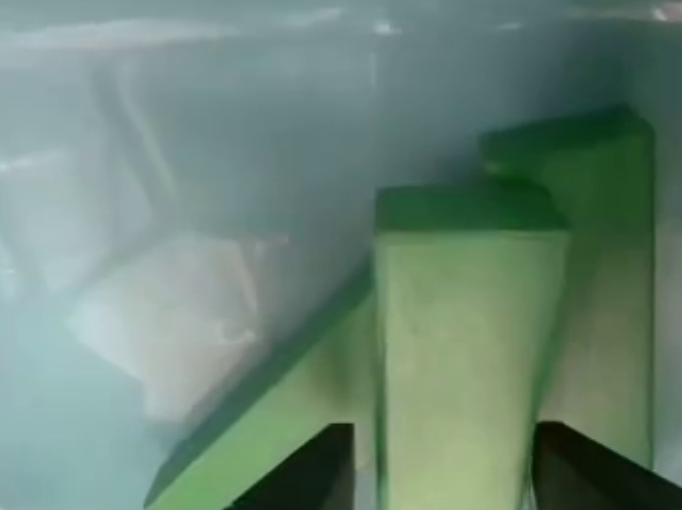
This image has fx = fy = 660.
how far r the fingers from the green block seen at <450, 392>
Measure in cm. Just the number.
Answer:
1.6
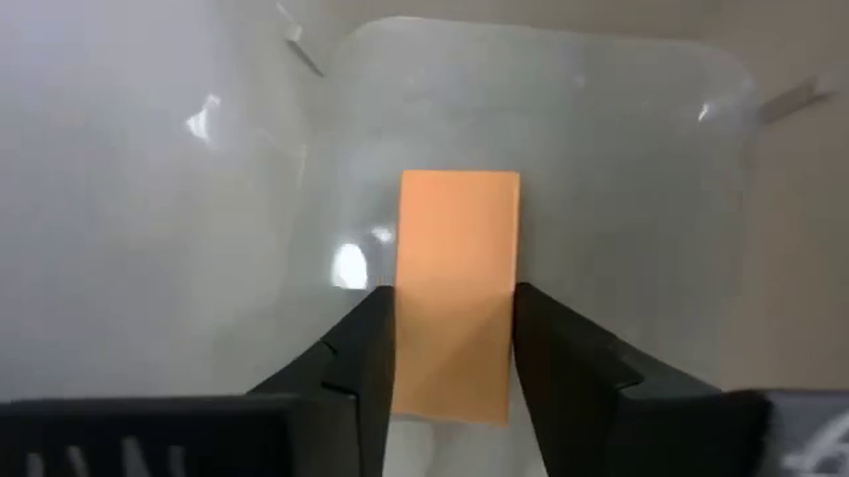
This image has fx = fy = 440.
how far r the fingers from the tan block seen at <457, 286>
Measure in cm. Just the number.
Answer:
1.2
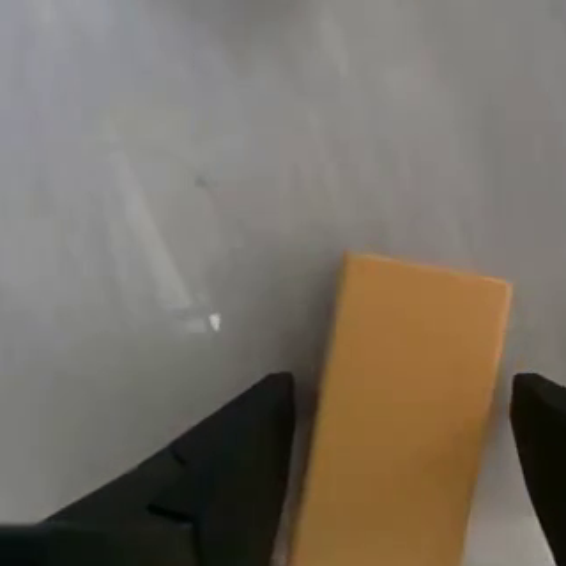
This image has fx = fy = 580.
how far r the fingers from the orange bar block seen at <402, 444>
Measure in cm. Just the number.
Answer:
1.7
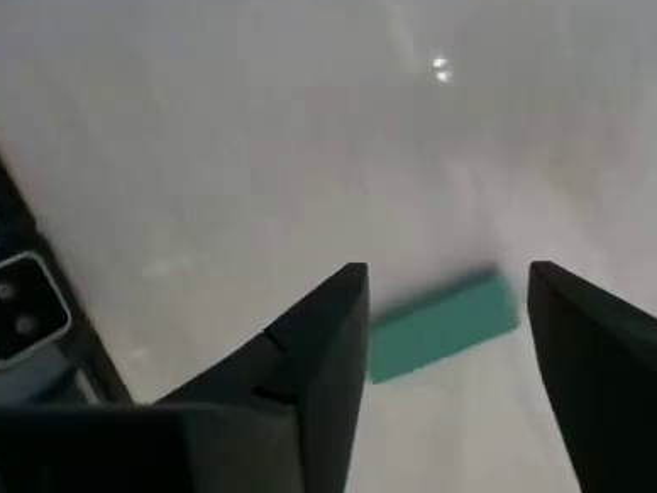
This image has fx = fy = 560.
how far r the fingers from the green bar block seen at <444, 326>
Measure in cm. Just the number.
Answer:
14.0
